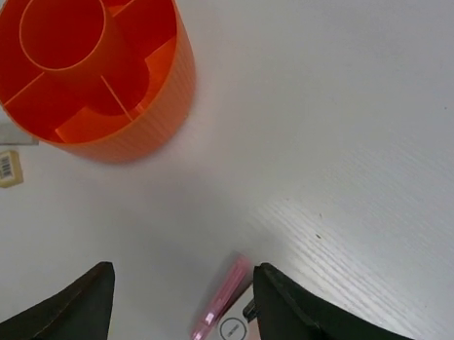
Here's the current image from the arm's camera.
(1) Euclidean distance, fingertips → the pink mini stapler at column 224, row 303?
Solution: Distance is 173 mm.
